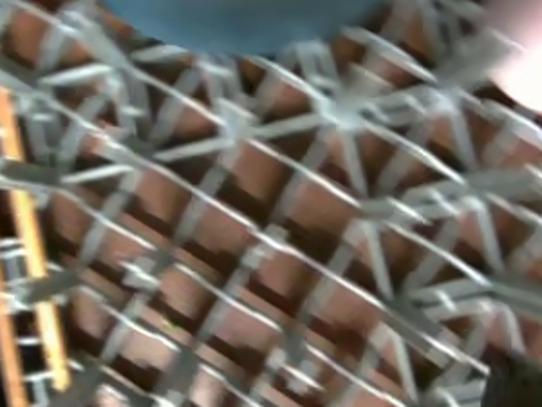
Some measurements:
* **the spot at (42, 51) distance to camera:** 0.317 m
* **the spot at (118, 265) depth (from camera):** 0.318 m
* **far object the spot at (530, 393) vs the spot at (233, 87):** the spot at (233, 87)
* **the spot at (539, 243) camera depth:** 0.304 m
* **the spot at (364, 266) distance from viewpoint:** 0.317 m
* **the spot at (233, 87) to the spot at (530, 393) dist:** 0.240 m
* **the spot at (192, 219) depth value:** 0.304 m
